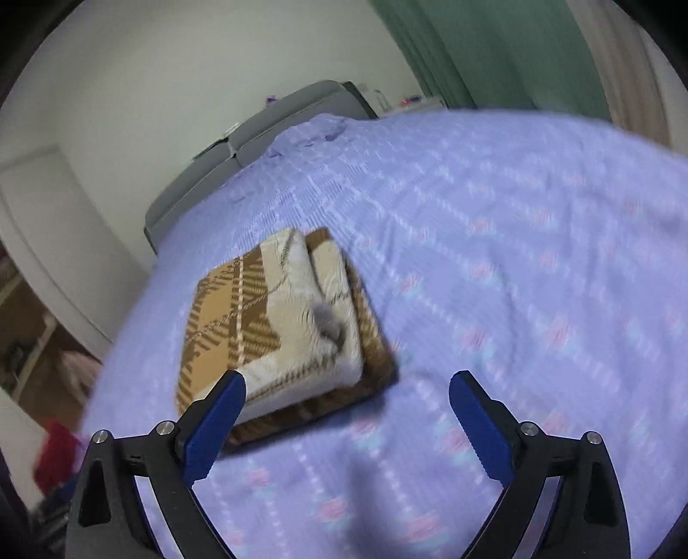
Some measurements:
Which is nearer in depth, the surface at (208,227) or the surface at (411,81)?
The surface at (208,227)
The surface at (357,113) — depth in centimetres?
148.3 centimeters
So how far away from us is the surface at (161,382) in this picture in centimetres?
33.5 centimeters
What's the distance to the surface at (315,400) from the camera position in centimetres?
18.2 centimeters
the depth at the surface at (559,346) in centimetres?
13.4 centimeters
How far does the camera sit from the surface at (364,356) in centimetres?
18.8 centimeters
